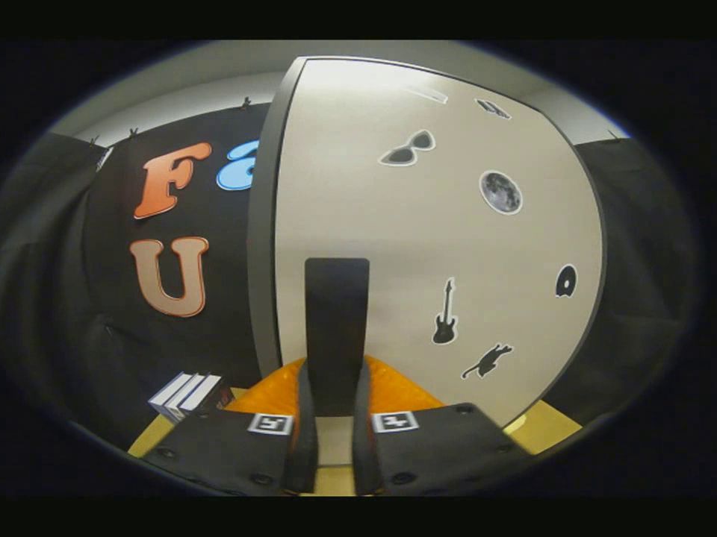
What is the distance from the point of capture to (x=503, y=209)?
0.552 ft

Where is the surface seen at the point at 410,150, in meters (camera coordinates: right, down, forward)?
(0.039, -0.097, 0.154)

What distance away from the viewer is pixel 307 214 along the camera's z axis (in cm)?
15.3

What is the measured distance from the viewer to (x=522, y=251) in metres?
0.176

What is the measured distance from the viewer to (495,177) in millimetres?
164

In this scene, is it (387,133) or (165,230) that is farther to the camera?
(165,230)

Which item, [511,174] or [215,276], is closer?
[511,174]

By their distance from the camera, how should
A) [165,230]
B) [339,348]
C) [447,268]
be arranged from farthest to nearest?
1. [165,230]
2. [447,268]
3. [339,348]

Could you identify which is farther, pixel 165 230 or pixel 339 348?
pixel 165 230

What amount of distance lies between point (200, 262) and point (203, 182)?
0.264m

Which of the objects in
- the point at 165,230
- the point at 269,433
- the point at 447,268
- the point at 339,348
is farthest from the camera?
the point at 165,230

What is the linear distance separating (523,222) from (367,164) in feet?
0.463

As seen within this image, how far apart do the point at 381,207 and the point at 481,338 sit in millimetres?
150

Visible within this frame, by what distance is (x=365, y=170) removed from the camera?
0.153 m

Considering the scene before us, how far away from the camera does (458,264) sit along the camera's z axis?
17.0 cm

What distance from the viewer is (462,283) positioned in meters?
0.173

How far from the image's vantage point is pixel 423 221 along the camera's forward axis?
0.162 meters

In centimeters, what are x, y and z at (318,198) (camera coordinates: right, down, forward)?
(-2.5, -5.2, 15.2)

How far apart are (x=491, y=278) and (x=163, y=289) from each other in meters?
0.777

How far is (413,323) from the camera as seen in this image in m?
0.174

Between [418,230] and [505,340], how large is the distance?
146 millimetres

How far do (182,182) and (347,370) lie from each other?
0.753 meters

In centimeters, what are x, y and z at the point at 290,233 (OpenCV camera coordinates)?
(-4.3, -2.7, 15.3)
